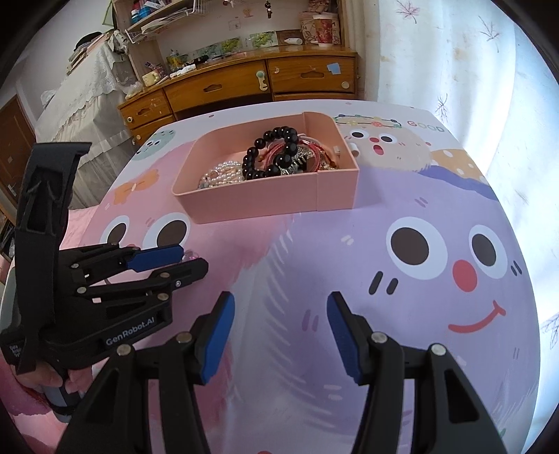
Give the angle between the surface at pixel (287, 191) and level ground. 90°.
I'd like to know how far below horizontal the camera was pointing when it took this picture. 52°.
